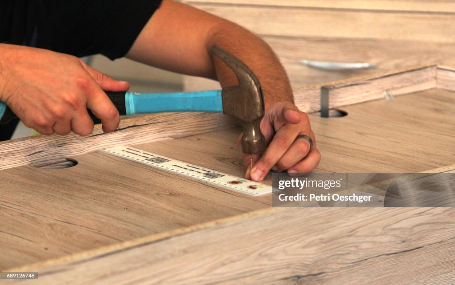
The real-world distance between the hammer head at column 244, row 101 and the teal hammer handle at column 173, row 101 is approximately 9.4 cm.
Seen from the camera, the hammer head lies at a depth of 97.9 cm.
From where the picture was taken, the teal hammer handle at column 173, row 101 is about 102.9 cm away.
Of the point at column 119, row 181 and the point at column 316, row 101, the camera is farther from the point at column 316, row 101.
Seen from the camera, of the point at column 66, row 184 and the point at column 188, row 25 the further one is the point at column 188, row 25.
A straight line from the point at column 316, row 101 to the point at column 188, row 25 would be 23.1 cm long.
